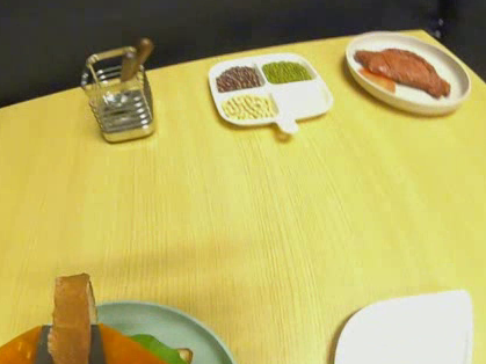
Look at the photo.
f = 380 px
Looking at this photo, what's the depth of the divided dish at (x=268, y=91)? In inches, please. 19.6 in
If I'm looking through this camera, how far away is the desk at (x=252, y=213)? In inches, please. 15.7 in
I'd like the distance from the camera to the spot at (x=294, y=233). In inches, please. 14.8 in
Is the pale green plate at (x=188, y=326) more than 20 in from where the picture was taken? True or false? False
